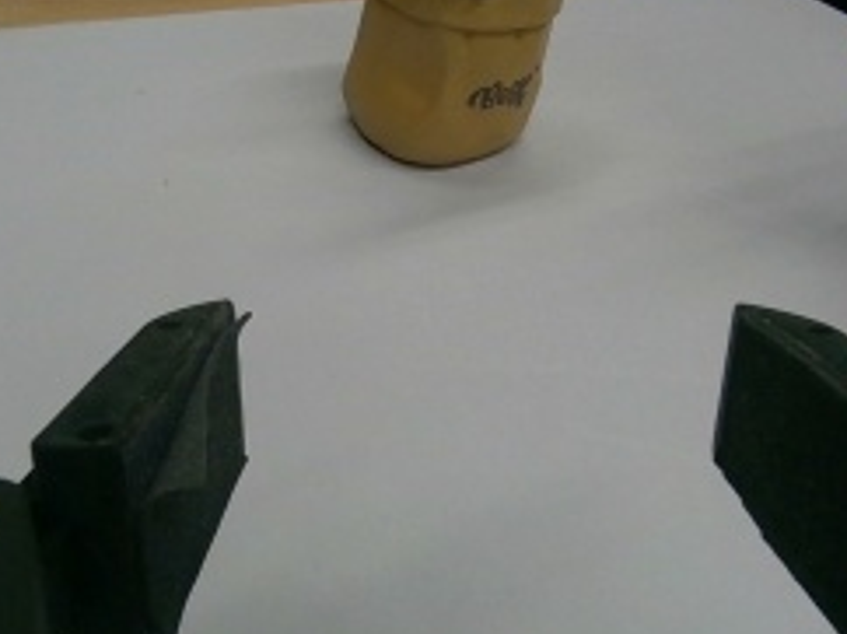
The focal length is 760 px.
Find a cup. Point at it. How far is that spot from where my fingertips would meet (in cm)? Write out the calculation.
Where the fingertips would meet: pixel (471, 369), depth ≈ 11.4 cm
Cup: pixel (453, 64), depth ≈ 29.0 cm
Forward = object depth - fingertip depth = 29.0 - 11.4 = 17.6 cm
Right of the fingertips ≈ 0.8 cm
Down from the fingertips ≈ -10.5 cm
Straight-line distance = √(forward² + right² + down²) = √(17.6² + 0.8² + (-10.5)²) = 20.5 cm
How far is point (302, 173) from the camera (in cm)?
30.5
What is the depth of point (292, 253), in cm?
26.7
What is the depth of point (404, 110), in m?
0.30
